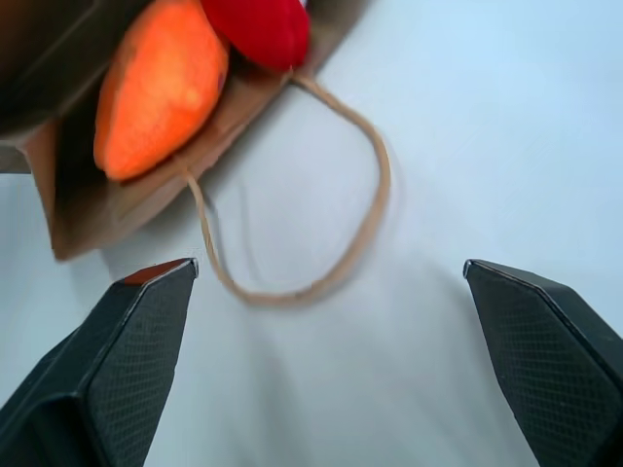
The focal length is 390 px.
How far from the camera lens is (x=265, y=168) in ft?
0.613

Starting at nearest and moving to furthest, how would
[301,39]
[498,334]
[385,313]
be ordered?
[498,334], [385,313], [301,39]

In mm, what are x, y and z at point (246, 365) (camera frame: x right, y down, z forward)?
(-22, 50, 145)

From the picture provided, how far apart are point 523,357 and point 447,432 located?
39 mm

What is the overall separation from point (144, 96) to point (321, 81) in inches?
3.30

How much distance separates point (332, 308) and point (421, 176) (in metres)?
0.057

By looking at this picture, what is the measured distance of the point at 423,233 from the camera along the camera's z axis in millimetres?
130

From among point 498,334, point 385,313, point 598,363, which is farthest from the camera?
point 385,313

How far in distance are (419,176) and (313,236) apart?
4.6cm

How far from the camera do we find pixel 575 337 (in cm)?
6.2

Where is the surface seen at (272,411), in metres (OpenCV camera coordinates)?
(-0.011, 0.062, 0.134)

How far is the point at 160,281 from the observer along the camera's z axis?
78mm

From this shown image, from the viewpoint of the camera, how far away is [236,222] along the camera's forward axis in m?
0.183

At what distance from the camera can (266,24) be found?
6.62 inches

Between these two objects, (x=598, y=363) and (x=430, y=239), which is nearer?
(x=598, y=363)

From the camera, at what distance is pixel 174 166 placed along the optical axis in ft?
0.623

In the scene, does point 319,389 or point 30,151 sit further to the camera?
point 30,151

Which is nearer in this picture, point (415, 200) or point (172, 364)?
point (172, 364)

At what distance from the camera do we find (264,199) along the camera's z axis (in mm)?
179

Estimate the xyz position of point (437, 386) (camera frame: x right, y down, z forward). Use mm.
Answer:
(37, 43, 107)

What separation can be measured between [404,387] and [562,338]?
0.190 feet

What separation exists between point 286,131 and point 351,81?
3.8 centimetres

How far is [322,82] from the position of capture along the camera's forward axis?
18.7cm
